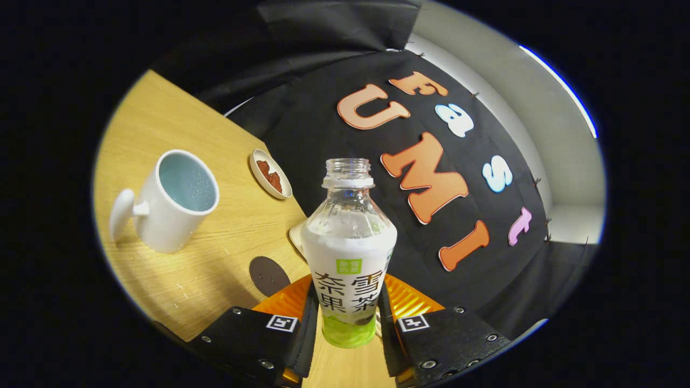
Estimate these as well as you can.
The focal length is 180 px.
Give the pixel coordinates of a bottle. If it isn't there, say 'unknown'.
Answer: (x=349, y=253)
Give the depth of the table located at (x=226, y=237) relative to the camera. If it isn't there, say 'unknown'.
Answer: 23.5 cm
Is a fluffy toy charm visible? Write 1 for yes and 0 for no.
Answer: 0
